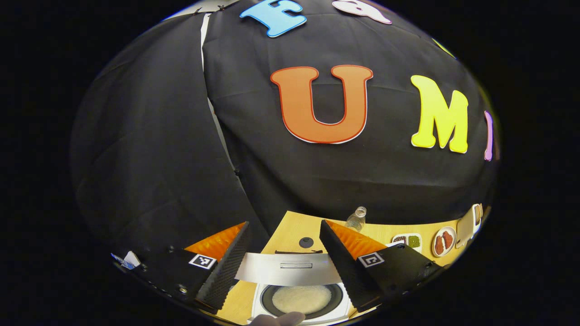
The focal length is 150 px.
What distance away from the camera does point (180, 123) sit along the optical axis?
15.32 inches

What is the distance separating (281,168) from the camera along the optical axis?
1.675 ft

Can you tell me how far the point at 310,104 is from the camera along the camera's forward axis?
393 millimetres

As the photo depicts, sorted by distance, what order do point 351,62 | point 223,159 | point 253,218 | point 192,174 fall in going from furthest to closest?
point 253,218 > point 223,159 > point 192,174 > point 351,62

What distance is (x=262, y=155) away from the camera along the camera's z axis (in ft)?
1.680

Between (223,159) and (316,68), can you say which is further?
(223,159)

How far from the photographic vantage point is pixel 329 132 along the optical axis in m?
0.405

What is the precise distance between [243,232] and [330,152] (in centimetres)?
37.1

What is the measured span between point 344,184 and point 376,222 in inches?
11.93

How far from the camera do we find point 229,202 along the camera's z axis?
62.5 centimetres

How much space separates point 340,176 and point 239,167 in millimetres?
424

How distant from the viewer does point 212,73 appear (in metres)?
0.410

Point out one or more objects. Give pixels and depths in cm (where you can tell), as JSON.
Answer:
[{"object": "inner pot", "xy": [301, 299]}, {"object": "small black disc", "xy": [306, 242], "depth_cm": 43.4}]

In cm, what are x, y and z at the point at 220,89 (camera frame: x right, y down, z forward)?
(-26.3, -33.0, 44.4)

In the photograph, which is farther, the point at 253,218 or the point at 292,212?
the point at 253,218

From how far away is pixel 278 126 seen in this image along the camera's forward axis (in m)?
0.456

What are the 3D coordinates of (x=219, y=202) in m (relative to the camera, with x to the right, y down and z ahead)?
(-0.312, 0.195, 0.584)

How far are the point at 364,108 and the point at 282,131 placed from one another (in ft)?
0.868
